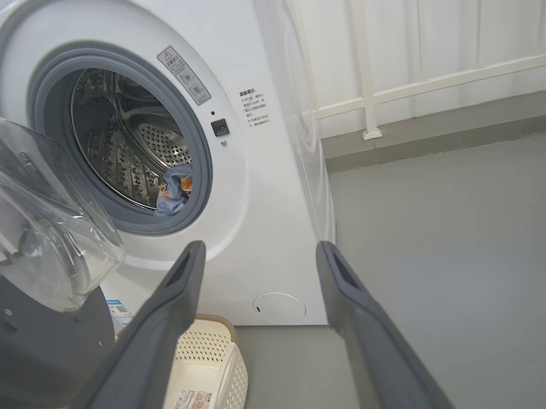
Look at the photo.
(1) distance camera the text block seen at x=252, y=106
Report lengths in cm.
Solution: Around 33.8 centimeters
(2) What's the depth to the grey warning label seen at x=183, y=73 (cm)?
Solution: Around 34.2 centimeters
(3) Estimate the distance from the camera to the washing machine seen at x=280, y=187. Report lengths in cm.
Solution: Around 38.8 centimeters
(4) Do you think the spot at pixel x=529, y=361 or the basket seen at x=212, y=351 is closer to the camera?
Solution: The spot at pixel x=529, y=361
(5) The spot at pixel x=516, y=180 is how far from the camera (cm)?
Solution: Around 76.8 centimeters
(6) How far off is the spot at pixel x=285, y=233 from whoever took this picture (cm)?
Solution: Around 42.5 centimeters
